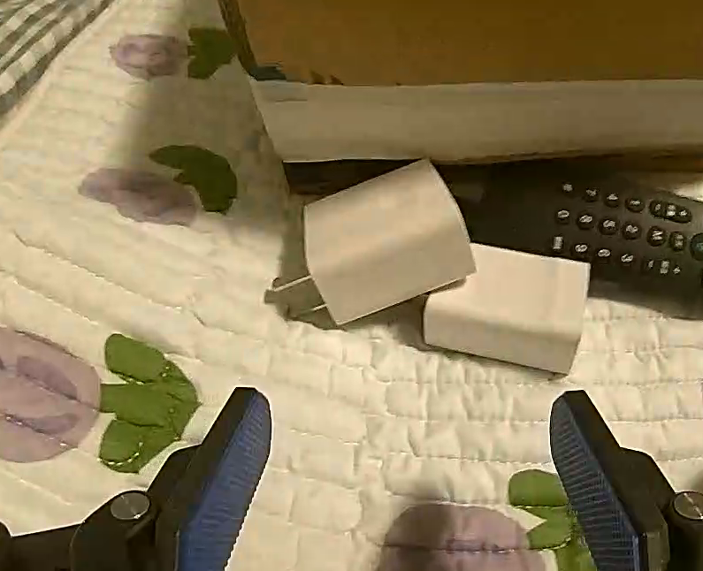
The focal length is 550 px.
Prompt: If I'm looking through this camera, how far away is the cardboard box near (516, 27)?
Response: approximately 14.4 cm

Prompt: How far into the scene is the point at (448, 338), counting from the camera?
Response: approximately 18.2 cm

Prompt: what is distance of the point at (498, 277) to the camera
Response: approximately 18.2 cm

